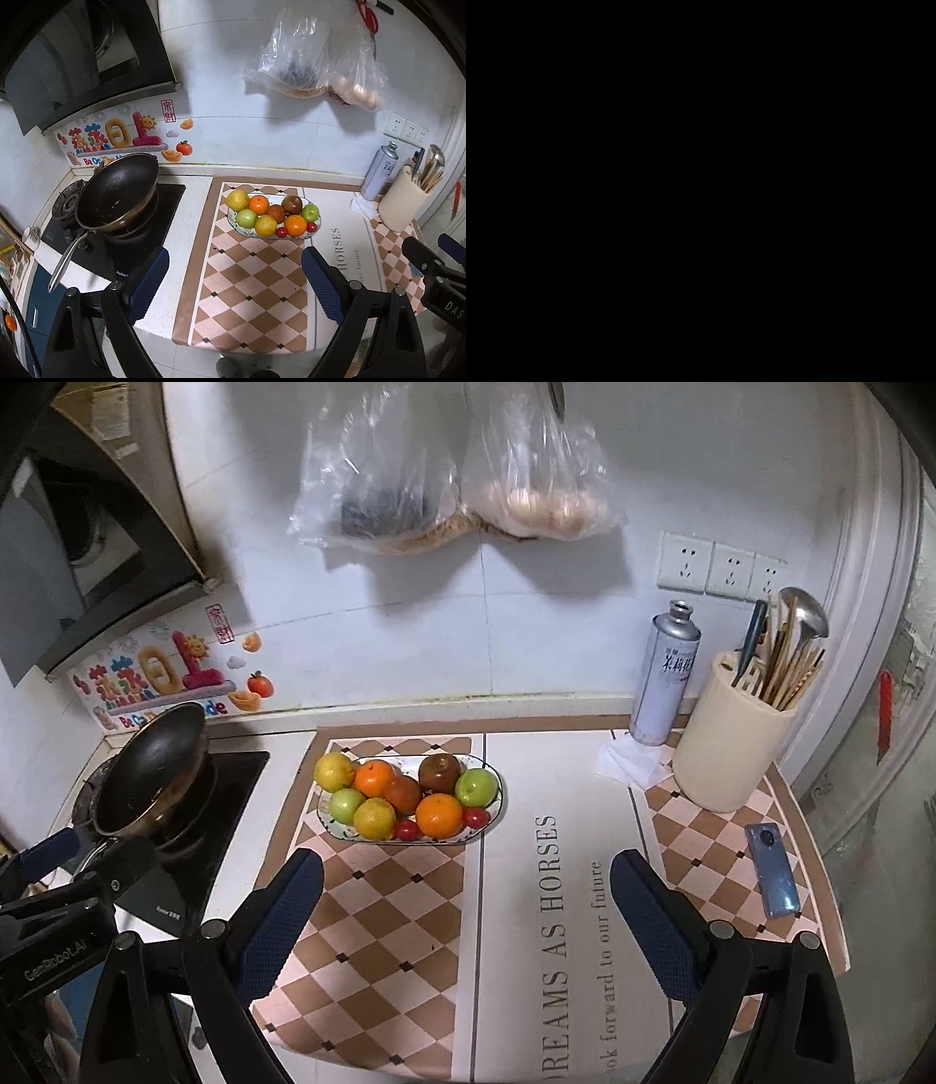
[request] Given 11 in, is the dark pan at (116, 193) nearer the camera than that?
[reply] Nope
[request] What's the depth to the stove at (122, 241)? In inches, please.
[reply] 18.7
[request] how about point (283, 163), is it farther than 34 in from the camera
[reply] Nope
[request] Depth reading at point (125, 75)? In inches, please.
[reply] 12.7
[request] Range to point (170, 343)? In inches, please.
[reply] 11.6
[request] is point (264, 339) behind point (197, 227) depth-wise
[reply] Nope
